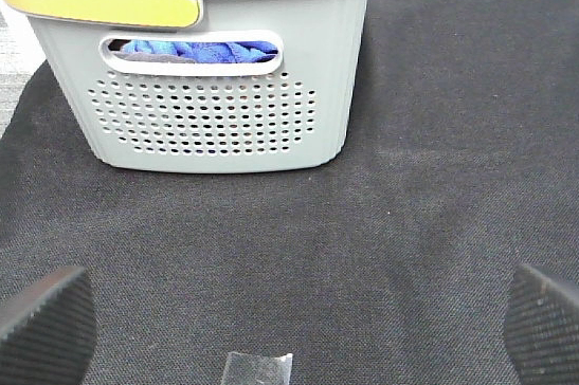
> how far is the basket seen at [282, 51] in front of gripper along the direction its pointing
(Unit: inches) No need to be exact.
About 11 in
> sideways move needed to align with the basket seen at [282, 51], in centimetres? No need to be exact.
1 cm to the left
